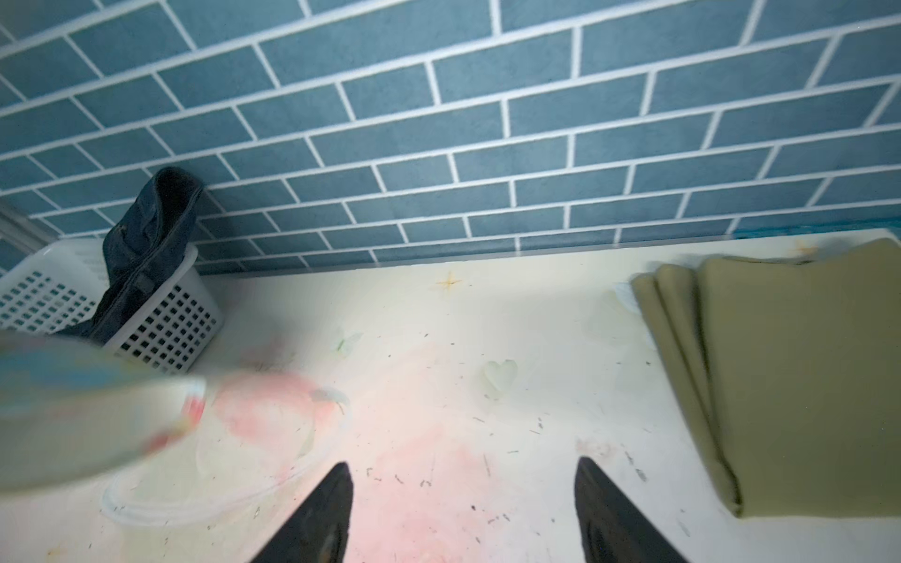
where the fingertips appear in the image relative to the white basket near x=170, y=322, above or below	below
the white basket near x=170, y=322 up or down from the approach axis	down
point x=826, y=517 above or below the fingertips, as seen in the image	below
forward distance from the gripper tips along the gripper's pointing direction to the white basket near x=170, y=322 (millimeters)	259
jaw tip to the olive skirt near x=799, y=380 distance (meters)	0.304
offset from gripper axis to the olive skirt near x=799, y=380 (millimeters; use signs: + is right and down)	(265, 77)
